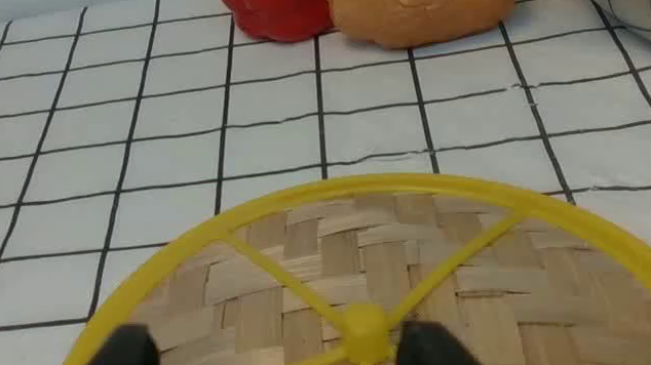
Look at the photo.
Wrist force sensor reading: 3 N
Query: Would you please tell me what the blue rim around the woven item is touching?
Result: The rim around the woven item is actually yellow, not blue, and it appears to be over the white grid-patterned surface.
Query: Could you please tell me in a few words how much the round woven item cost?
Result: Sorry, the photo can't show that.
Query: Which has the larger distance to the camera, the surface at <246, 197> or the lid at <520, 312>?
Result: The surface at <246, 197>.
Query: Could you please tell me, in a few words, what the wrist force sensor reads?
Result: It reads 3 N.
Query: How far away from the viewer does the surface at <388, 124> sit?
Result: 43.6 centimetres.
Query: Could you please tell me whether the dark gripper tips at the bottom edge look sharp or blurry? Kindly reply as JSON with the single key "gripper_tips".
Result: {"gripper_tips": "blurry"}
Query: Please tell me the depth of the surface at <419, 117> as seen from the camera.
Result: 43.8 centimetres.
